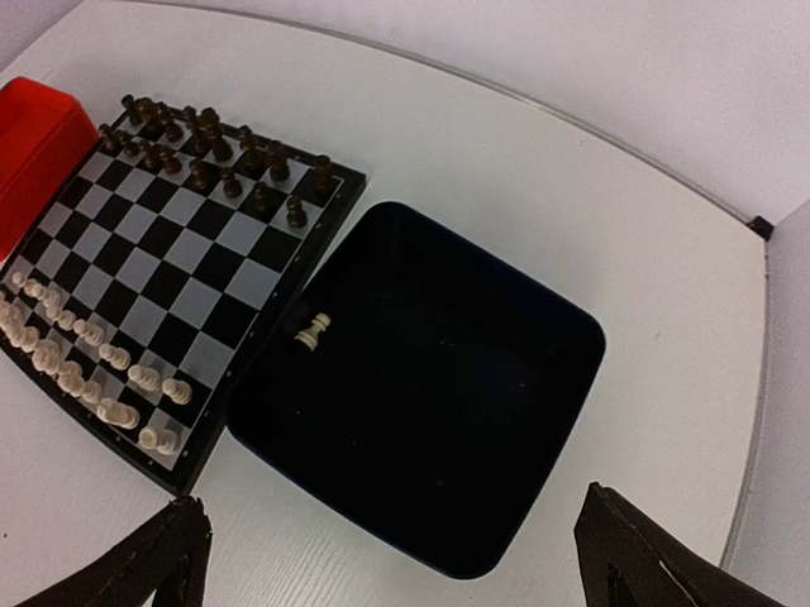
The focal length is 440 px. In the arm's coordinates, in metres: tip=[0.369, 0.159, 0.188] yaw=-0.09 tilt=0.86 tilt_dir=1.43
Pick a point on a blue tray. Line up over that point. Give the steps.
Blue tray: pixel (505, 493)
Going straight down, the gripper lands at: (378, 495)
Error right in the image ≈ 0.084 m
Error up in the image ≈ -0.002 m
Image right, in the arm's axes = (cos(yaw), sin(yaw)) = (cos(-0.09), sin(-0.09)) = (0.996, -0.090)
Image up, in the arm's axes = (-sin(yaw), cos(yaw)) = (0.090, 0.996)
Move = error right × image right + error up × image up = 0.084 × (0.996, -0.090) + (-0.002) × (0.090, 0.996) = (0.083, -0.010) m
Goal = tip + move = (0.369, 0.159) + (0.083, -0.010) = (0.452, 0.149) m
Length of the move = √(0.083² + (-0.010)²) = 0.084 m
Lined up before the move (within 0.02 m)? 0.084 ≥ 0.02, so no
